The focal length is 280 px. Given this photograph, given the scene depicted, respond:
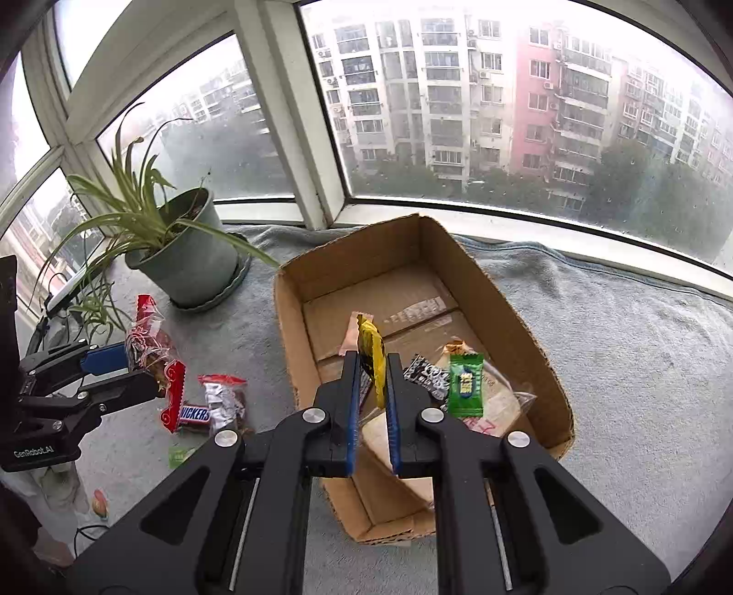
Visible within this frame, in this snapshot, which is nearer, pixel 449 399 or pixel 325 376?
pixel 449 399

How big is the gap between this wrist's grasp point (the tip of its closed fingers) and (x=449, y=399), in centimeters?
8.4

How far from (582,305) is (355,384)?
28.9cm

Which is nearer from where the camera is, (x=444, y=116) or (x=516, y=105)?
(x=516, y=105)

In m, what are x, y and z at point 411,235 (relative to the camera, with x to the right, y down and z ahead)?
(0.047, -0.059, 0.303)

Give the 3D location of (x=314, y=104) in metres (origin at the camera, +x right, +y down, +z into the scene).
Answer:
(-0.062, -0.211, 0.269)

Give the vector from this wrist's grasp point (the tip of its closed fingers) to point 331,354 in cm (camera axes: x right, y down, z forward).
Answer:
(-3.7, 2.7, 14.1)

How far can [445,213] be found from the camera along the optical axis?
1.135ft

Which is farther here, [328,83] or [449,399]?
[328,83]

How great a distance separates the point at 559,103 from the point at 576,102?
0.069ft

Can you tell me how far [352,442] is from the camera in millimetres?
71

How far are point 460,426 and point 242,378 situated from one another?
0.263 meters

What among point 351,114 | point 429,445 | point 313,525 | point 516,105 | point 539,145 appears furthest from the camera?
point 351,114

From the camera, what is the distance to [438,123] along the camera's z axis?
0.267m

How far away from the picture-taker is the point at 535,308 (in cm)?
26.2

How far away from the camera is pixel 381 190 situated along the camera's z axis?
36.7 centimetres

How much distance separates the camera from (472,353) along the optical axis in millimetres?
203

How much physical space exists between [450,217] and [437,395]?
0.774 feet

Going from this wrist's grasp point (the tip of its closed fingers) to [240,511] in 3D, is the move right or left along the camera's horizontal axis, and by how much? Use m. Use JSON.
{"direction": "left", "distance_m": 0.035}

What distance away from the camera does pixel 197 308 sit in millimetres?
328

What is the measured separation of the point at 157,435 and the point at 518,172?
53.3 centimetres

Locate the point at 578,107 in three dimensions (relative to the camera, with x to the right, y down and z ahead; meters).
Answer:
(0.216, -0.187, 0.183)

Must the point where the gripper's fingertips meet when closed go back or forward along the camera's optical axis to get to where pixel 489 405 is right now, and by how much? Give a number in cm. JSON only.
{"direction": "forward", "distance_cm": 4.0}

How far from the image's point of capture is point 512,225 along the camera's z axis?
0.315 meters

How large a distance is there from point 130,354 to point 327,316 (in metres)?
0.202

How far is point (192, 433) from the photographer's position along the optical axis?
237 millimetres

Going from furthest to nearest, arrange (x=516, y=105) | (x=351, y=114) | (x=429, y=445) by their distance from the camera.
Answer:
(x=351, y=114), (x=516, y=105), (x=429, y=445)
